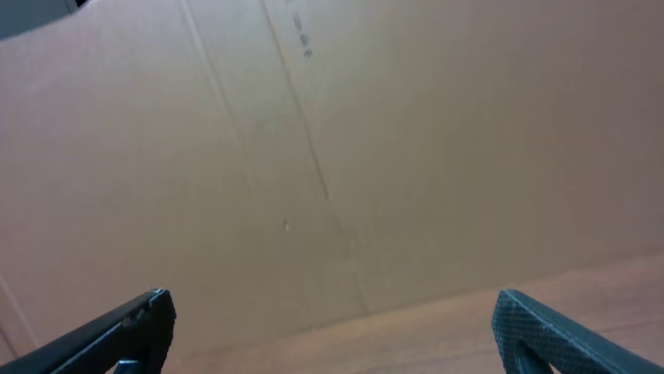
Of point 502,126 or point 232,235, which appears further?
point 232,235

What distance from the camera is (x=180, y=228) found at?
71.2cm

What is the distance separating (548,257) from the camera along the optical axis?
0.625m

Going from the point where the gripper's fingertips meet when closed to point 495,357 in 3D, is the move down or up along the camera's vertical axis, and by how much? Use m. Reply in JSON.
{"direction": "down", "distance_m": 0.213}

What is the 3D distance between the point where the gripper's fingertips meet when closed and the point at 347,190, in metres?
0.558

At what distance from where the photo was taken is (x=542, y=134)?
23.05 inches

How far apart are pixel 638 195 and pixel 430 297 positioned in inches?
16.02

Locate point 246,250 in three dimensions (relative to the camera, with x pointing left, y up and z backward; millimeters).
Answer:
(172, -136, -703)

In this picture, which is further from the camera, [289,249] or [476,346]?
[289,249]

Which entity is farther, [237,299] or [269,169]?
[237,299]

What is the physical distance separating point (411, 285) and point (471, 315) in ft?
0.403

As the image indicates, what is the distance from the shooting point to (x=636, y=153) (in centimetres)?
57.1

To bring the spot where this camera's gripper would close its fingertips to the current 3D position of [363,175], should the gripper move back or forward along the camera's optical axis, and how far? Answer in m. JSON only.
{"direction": "forward", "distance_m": 0.546}

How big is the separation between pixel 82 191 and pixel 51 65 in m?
0.262

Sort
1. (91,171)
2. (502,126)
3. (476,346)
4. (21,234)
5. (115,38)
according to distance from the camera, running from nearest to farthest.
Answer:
(476,346) < (502,126) < (115,38) < (91,171) < (21,234)

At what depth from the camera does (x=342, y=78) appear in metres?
0.611

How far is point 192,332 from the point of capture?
759mm

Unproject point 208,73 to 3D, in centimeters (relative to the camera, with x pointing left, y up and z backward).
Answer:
(23.1, 21.4, -64.0)

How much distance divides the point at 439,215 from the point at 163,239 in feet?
1.886

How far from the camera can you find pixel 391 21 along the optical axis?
1.909 feet

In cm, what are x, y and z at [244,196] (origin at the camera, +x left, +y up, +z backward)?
(17.1, -2.3, -68.0)

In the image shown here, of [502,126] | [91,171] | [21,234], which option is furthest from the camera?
[21,234]

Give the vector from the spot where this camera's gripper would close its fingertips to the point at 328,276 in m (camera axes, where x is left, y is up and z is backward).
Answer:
(0.001, -0.152, -0.596)

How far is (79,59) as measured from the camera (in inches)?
26.29

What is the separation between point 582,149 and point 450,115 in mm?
233

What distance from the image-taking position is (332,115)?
2.057 ft

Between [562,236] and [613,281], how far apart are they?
99 millimetres
